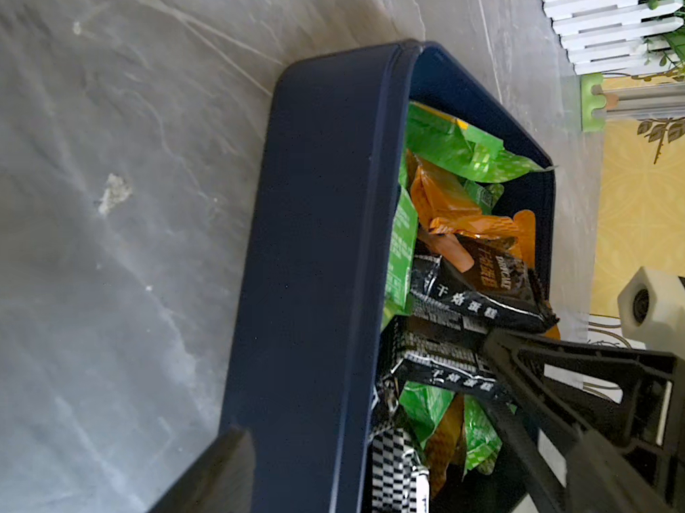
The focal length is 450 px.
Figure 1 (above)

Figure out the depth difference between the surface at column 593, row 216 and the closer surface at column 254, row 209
The surface at column 593, row 216 sits 19.2 inches further back.

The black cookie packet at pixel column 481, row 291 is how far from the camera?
The depth is 7.7 inches.

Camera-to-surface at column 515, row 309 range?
Somewhere near 7.9 inches.

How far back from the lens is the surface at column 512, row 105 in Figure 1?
Close to 14.5 inches.

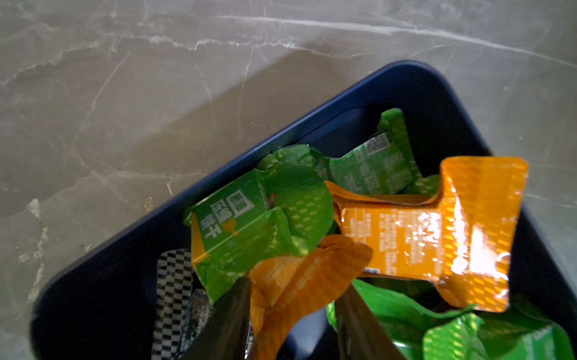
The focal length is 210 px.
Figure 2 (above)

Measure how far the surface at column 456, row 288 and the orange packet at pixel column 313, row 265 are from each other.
approx 2.6 inches

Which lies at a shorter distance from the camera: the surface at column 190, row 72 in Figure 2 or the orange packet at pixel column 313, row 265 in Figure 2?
That would be the orange packet at pixel column 313, row 265 in Figure 2.

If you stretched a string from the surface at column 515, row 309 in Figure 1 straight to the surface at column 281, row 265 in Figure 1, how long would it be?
They're about 4.3 inches apart.

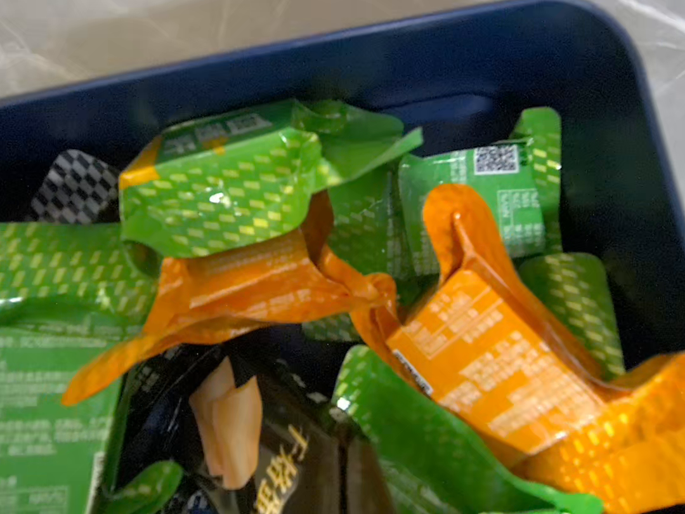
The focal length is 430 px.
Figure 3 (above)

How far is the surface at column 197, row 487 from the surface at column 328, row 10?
It's about 6.0 inches.

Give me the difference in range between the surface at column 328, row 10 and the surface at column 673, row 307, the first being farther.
1.9 inches, approximately.

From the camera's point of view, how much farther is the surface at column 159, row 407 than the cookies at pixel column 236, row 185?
The gap is 0.9 inches.

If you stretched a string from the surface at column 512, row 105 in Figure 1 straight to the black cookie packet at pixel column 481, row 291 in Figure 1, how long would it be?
It comes to 9.3 inches.

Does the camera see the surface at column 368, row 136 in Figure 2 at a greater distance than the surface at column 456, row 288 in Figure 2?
yep

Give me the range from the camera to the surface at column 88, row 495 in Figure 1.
About 5.6 inches.

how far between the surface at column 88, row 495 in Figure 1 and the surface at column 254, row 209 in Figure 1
~3.5 inches

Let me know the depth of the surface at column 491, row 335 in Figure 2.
3.9 inches or so.

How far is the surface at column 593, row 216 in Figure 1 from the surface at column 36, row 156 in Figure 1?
approx 28.0 inches

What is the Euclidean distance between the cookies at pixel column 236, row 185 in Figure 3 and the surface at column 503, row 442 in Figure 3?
It comes to 3.4 inches.

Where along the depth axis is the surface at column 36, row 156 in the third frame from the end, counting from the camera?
It's 4.8 inches away.

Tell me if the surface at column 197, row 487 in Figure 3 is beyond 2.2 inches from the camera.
yep

